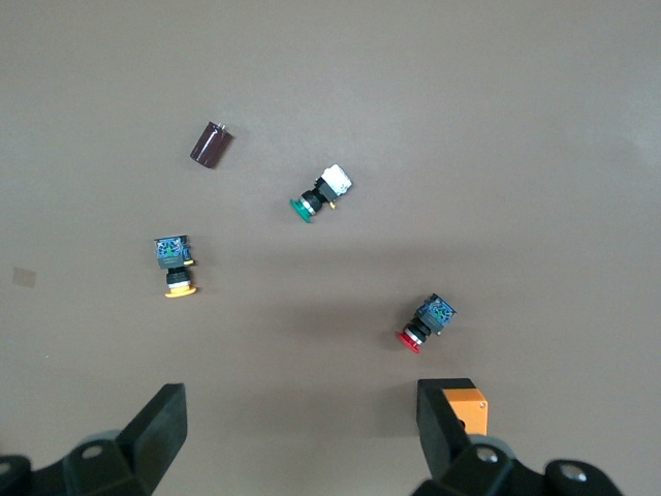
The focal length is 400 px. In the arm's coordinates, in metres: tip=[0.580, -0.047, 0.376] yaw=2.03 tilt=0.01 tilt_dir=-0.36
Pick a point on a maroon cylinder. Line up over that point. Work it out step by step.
Maroon cylinder: at (214, 140)
Going straight down, the gripper lands at: (324, 259)
Offset right in the picture: about -0.132 m
Offset up in the picture: about 0.155 m
Picture right, in the arm's axes = (cos(yaw), sin(yaw)) = (cos(2.03), sin(2.03)) = (-0.443, 0.896)
Picture up, in the arm's axes = (-sin(yaw), cos(yaw)) = (-0.896, -0.443)
Move = offset right * picture right + offset up * picture up = -0.132 * (-0.443, 0.896) + 0.155 * (-0.896, -0.443) = (-0.080, -0.187) m
Target = tip + move = (0.580, -0.047) + (-0.080, -0.187) = (0.500, -0.234) m
Length of the move = sqrt((-0.080)^2 + (-0.187)^2) = 0.203 m
Already lined up (within 0.02 m)? 0.203 >= 0.02, so no
